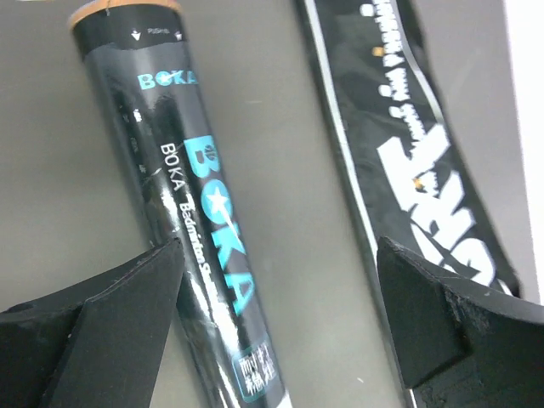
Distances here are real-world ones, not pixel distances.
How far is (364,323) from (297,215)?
15.0cm

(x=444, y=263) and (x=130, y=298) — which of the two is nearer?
(x=130, y=298)

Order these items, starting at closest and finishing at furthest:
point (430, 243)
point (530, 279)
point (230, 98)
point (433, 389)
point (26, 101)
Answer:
point (433, 389) → point (26, 101) → point (230, 98) → point (430, 243) → point (530, 279)

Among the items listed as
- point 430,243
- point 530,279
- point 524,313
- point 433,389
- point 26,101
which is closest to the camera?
point 524,313

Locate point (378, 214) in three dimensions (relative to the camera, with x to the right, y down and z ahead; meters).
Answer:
(0.106, 0.010, 0.345)

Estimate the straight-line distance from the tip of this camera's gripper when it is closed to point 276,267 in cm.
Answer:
15.9

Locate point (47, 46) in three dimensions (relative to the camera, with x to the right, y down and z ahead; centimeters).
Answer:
(-14.8, -10.2, 21.1)

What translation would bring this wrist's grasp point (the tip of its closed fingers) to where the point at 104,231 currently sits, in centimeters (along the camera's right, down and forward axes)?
(-12.2, 0.0, 8.3)

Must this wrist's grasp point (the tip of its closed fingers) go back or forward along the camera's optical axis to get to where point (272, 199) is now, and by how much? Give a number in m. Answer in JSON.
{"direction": "forward", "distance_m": 0.150}

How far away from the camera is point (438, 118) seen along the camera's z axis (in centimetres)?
38.2

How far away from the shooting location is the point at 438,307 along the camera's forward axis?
90 millimetres

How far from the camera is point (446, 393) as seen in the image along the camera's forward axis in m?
0.09

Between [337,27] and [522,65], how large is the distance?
390 millimetres

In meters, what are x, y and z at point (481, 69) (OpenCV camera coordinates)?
(0.287, -0.190, 0.460)

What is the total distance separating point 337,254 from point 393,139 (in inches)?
5.25

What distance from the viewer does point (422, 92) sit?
0.37 metres

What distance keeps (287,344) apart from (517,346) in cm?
27.7

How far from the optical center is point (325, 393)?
339 millimetres

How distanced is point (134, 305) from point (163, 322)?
2.8cm

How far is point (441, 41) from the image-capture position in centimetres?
41.2

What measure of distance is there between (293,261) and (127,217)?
0.494 feet

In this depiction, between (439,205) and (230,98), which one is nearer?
(230,98)

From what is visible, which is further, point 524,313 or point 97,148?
point 97,148

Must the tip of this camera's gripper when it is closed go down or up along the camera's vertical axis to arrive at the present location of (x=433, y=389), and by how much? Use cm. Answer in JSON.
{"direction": "down", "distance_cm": 3.4}

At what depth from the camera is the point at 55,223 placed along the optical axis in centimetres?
21.8

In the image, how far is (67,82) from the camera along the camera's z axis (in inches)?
8.58

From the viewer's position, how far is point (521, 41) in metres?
0.50
